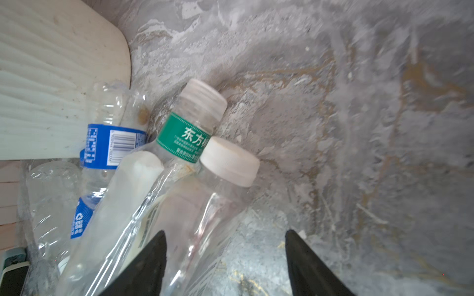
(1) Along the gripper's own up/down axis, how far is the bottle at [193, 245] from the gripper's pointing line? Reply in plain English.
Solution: Estimate: 0.3cm down.
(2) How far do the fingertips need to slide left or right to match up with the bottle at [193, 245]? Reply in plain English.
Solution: 1.7cm to the left or so.
